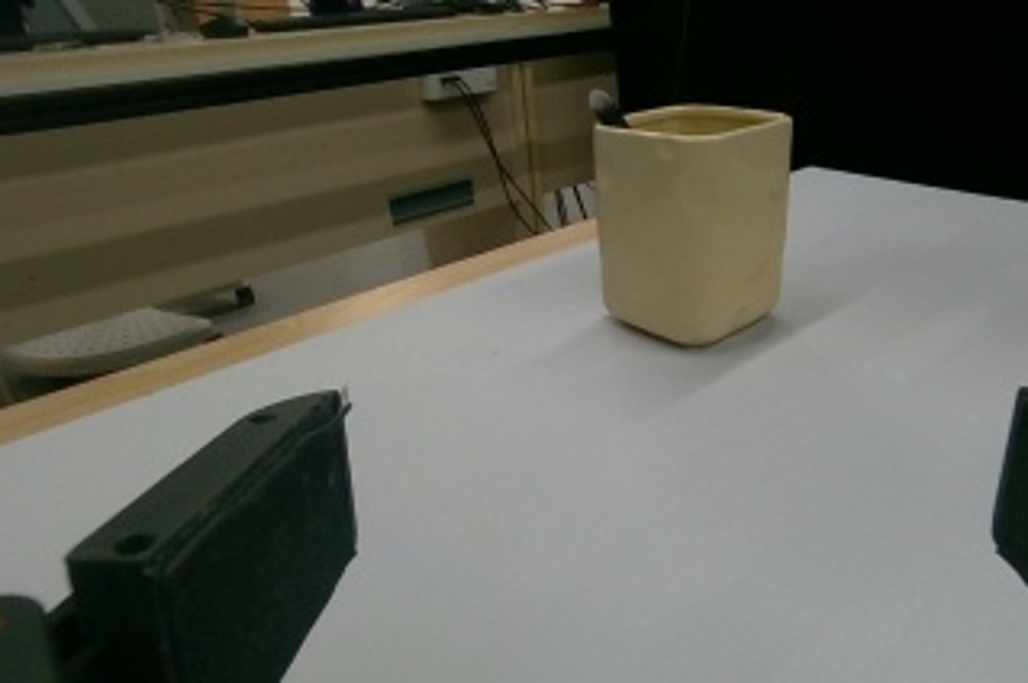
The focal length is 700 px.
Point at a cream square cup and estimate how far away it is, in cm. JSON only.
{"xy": [694, 165], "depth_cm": 31.7}
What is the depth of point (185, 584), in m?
0.060
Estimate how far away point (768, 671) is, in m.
0.198
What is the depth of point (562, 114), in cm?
167.6
